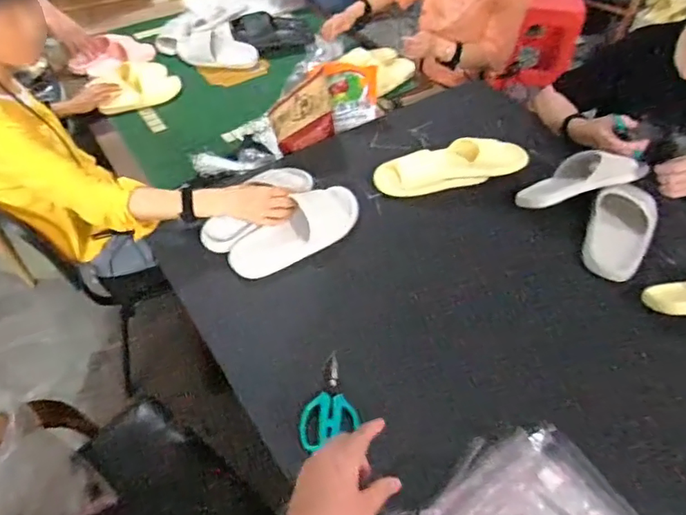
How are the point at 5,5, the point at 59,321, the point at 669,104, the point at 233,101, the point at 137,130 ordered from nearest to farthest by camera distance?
the point at 5,5, the point at 669,104, the point at 137,130, the point at 233,101, the point at 59,321

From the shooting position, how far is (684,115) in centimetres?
111.6

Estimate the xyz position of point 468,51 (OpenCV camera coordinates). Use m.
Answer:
(0.373, -0.621, 1.520)

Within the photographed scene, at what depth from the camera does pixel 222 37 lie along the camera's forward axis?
60.94 inches

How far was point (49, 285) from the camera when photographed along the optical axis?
5.571 feet

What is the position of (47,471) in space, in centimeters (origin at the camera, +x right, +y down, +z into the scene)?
(-55.9, 40.3, 92.0)

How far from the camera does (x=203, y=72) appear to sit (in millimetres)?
1493

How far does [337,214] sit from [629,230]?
1.808 feet

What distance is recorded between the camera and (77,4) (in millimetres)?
1808

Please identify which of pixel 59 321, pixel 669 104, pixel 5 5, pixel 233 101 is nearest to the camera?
pixel 5 5

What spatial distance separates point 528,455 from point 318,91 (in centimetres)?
81.4

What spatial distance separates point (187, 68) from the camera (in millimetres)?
1495

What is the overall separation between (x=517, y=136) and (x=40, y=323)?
1608mm

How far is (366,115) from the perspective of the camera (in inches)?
50.13

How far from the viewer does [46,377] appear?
5.205ft

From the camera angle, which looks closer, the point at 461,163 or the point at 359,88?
the point at 461,163

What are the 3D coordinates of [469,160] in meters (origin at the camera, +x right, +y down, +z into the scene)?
(0.261, -0.205, 1.071)

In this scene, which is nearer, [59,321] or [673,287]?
[673,287]

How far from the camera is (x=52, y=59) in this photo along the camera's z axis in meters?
1.554

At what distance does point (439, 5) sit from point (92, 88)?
1097mm

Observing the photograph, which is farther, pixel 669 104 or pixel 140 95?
pixel 140 95

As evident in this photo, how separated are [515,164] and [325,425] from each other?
25.54 inches

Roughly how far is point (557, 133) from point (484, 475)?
829 mm
